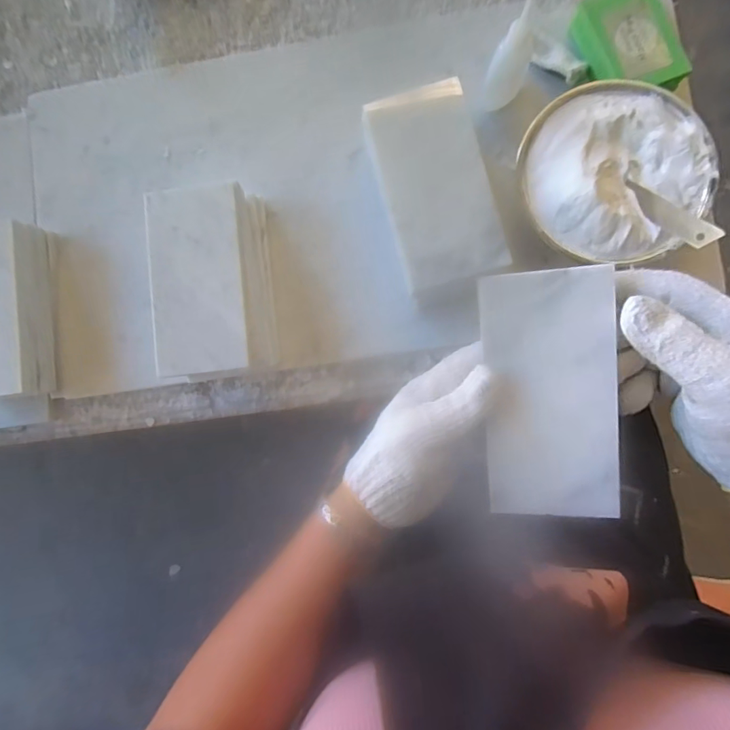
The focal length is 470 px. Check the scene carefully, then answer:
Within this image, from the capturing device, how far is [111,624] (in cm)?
122.3

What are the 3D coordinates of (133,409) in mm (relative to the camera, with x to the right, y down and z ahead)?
(-221, 42, 453)

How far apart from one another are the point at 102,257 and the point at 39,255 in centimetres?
5.2

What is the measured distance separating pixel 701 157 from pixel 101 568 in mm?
1487

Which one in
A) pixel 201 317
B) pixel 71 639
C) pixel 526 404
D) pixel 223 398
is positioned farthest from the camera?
pixel 71 639

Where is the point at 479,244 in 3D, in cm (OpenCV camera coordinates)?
(8.5, -8.9, 35.4)

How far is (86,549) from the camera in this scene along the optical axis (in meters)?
1.261

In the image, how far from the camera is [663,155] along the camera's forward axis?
0.377 m

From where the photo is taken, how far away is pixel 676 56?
38.8 centimetres

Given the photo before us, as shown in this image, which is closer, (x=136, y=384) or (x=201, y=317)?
(x=201, y=317)

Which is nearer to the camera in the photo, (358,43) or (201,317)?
(201,317)

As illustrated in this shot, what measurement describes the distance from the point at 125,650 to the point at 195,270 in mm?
1259

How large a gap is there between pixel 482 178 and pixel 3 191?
1.508 feet

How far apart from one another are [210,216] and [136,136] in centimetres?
15.4

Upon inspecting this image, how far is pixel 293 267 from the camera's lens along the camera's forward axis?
0.438 meters

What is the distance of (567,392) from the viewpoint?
0.288 m

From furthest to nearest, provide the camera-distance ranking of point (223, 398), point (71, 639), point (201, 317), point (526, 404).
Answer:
point (71, 639), point (223, 398), point (201, 317), point (526, 404)

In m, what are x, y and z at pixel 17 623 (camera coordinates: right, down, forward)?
(-0.871, 0.649, 1.178)

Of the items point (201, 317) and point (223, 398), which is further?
point (223, 398)

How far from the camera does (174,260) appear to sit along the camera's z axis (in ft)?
1.274

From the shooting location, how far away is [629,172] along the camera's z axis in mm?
379

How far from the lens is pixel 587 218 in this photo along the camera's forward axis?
0.364 meters

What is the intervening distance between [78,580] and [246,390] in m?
1.158
